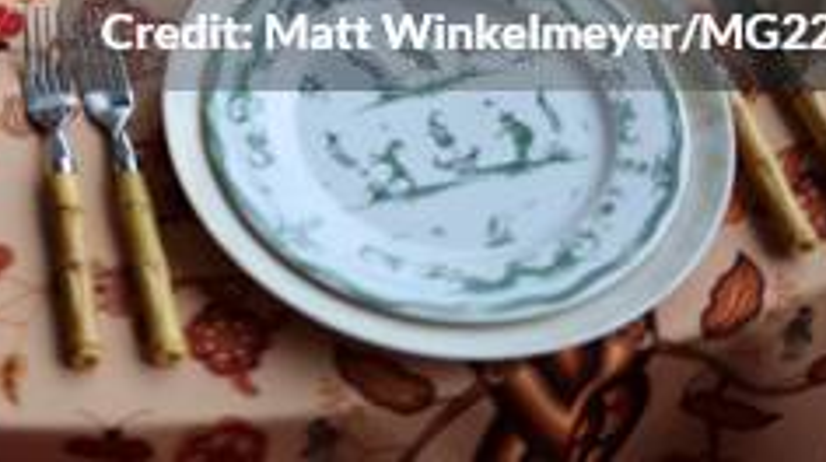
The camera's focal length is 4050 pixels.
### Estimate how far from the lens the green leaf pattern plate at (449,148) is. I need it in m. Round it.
2.0

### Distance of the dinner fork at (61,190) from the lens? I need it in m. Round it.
2.0

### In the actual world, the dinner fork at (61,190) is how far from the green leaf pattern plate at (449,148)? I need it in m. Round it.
0.2

